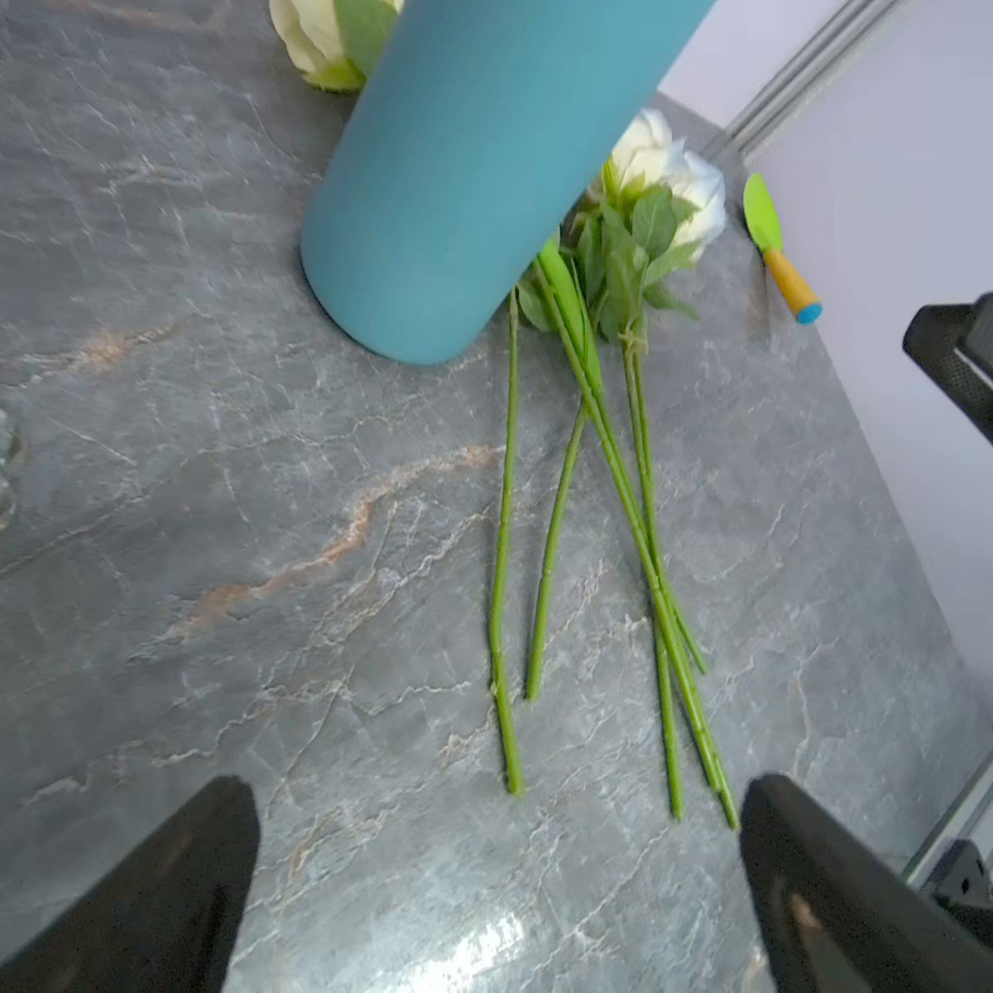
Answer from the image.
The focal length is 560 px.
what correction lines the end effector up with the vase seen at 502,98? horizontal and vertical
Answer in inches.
right: 0.2; up: 4.4
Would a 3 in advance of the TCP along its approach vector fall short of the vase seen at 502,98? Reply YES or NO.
YES
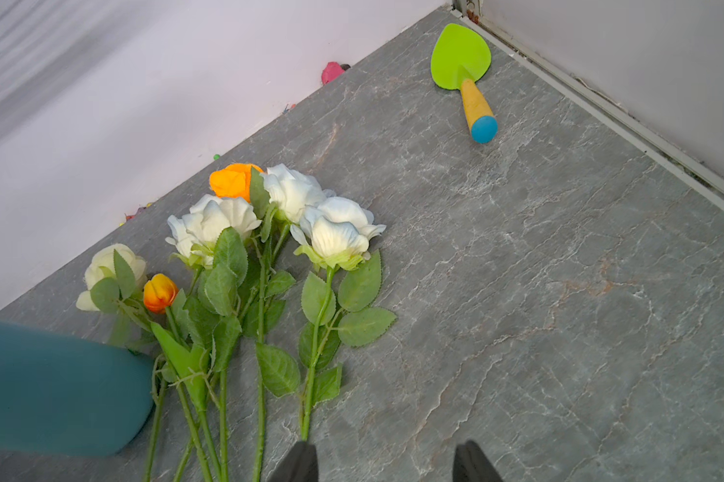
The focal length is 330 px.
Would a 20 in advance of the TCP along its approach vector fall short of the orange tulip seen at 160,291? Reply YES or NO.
NO
